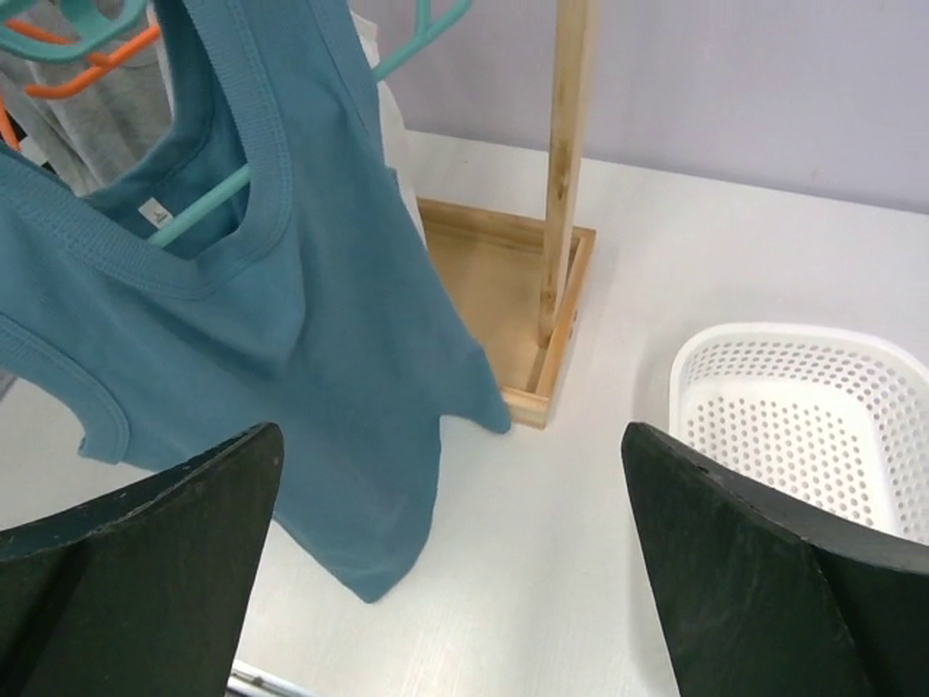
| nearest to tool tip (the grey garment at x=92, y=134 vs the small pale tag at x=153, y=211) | The small pale tag. |
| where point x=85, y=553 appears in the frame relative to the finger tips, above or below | Below. |
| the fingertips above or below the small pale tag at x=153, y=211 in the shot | Below. |
